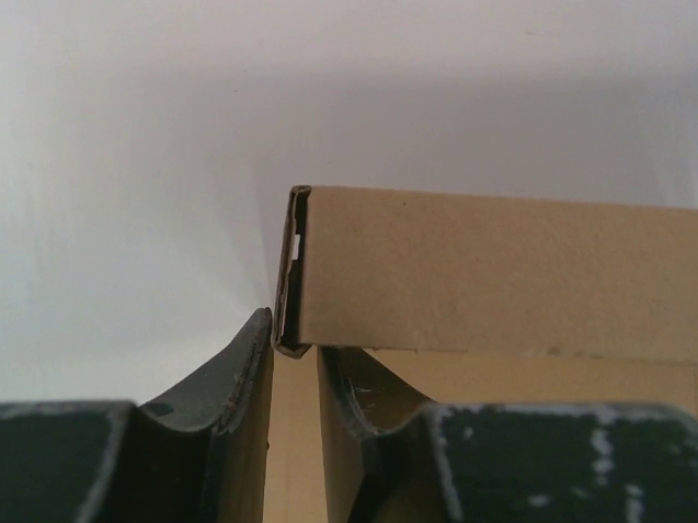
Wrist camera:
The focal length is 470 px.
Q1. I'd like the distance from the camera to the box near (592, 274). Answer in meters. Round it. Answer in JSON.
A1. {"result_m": 0.09}

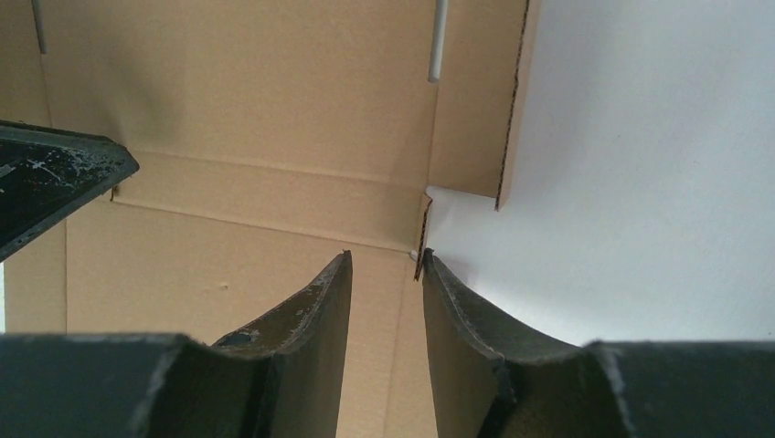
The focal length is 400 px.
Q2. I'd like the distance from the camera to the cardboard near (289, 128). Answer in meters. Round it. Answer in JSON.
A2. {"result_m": 0.16}

